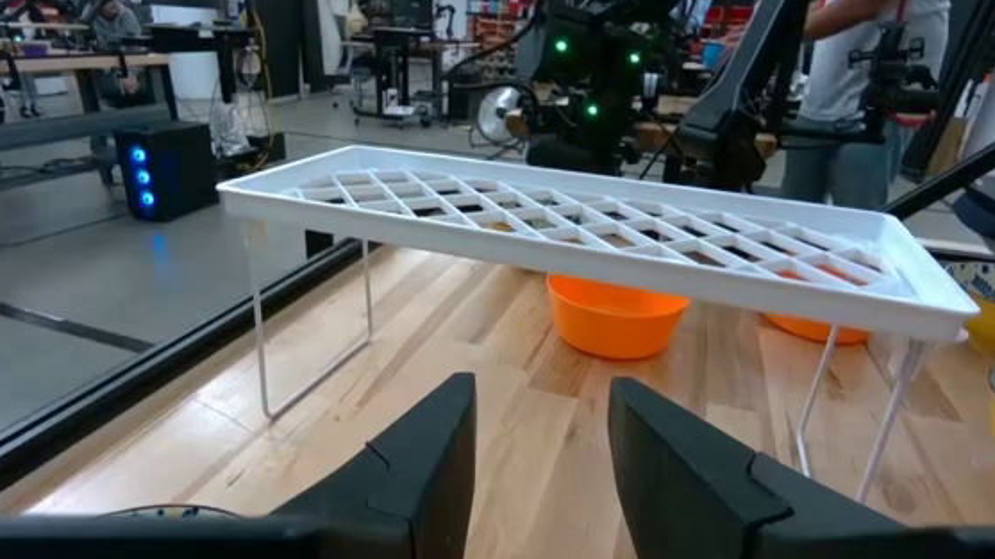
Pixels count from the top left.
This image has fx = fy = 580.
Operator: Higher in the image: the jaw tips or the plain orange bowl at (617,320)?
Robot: the plain orange bowl at (617,320)
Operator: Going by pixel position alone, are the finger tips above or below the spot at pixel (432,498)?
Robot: above
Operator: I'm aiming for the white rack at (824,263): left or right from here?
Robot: right
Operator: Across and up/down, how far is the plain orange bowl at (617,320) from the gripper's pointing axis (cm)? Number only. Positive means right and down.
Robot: [7.7, 10.6]
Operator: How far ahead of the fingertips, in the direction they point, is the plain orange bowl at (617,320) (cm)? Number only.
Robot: 31.5
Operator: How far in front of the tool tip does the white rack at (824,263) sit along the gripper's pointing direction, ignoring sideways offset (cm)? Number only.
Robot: 17.3
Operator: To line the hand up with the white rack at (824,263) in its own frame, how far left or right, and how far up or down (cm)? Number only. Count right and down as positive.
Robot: [14.6, 2.0]
